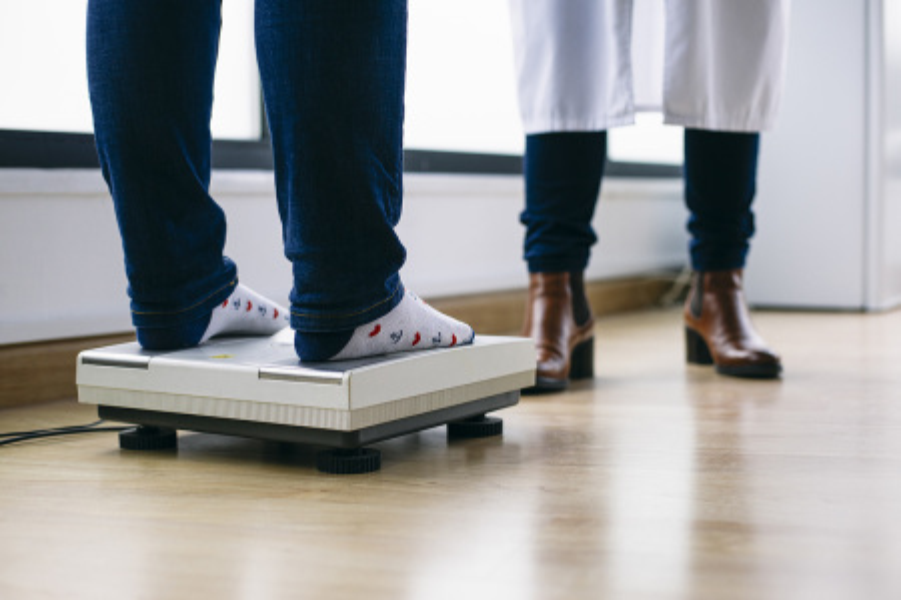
Which one is closer to the lens, the sock with red heart print at [387, 335] or the brown leather boot at [557, 333], in this image?

The sock with red heart print.

Planning a pinch grasp: is the brown leather boot at [557, 333] narrower than the 0.05 meters finger gap?

No.

What's the depth of the scale platform at [305, 395] in this frame? Report lengths in metres.

2.13 meters.

